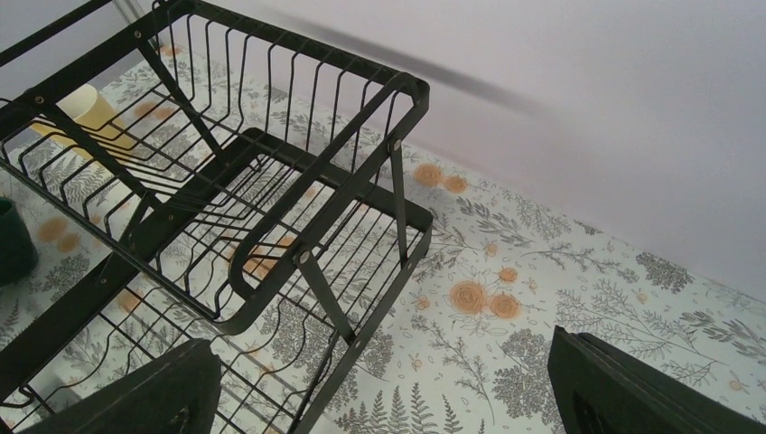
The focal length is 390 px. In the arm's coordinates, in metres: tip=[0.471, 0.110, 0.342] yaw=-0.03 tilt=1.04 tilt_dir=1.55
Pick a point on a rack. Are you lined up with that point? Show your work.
Rack: pixel (259, 225)
Spot straight below the gripper: below the picture
Error right in the picture ≈ -0.066 m
Error up in the picture ≈ 0.077 m
Picture right, in the arm's axes = (cos(yaw), sin(yaw)) = (cos(-0.03), sin(-0.03)) = (1.000, -0.030)
Picture up, in the arm's axes = (-sin(yaw), cos(yaw)) = (0.030, 1.000)
Move = error right × picture right + error up × picture up = -0.066 × (1.000, -0.030) + 0.077 × (0.030, 1.000) = (-0.064, 0.079) m
Goal = tip + move = (0.471, 0.110) + (-0.064, 0.079) = (0.407, 0.189) m
Distance to move = √((-0.064)² + 0.079²) = 0.102 m
Lined up (within 0.02 m)? 0.102 ≥ 0.02, so no
